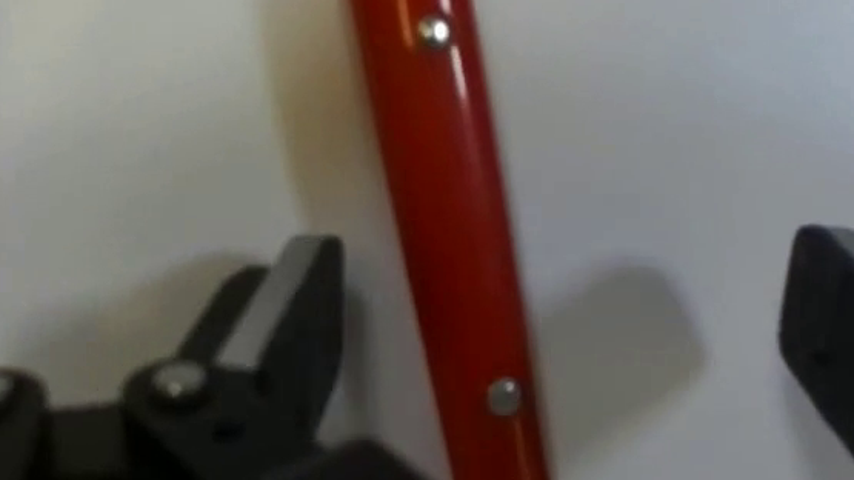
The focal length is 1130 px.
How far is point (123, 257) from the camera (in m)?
0.164
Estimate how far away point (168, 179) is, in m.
0.166
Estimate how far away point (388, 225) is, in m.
0.171
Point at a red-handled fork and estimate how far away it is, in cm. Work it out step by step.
Location: (445, 219)
Edge pixels: (399, 243), (510, 222)
Size in pixels = sqrt((510 - 399)**2 + (243 - 222)**2) = 113 px
True size ~ 1.7 cm
Depth = focal length * true size / size in pixels = 1130 * 1.7 / 113 = 17.0 cm
